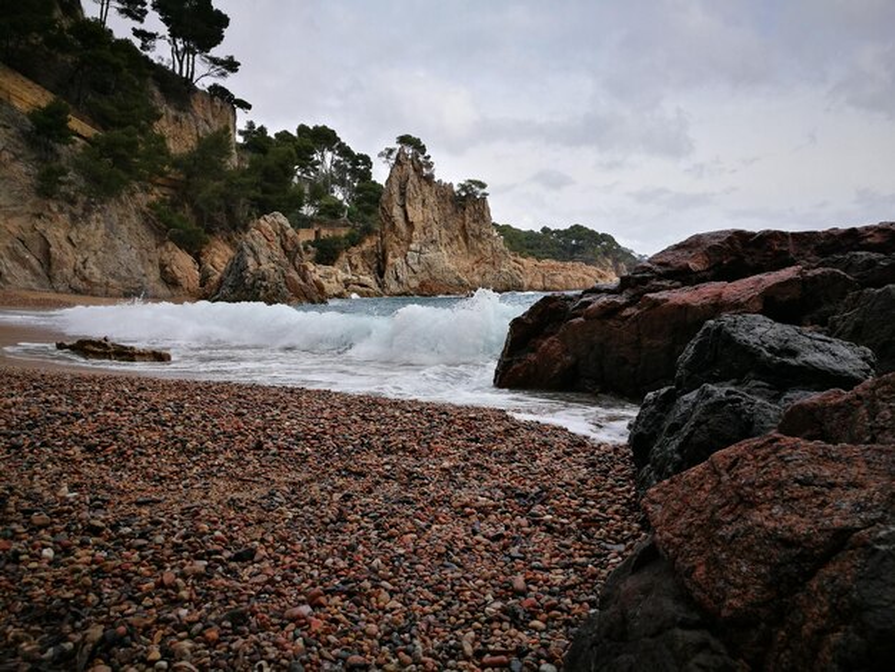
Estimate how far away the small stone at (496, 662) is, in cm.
212.6
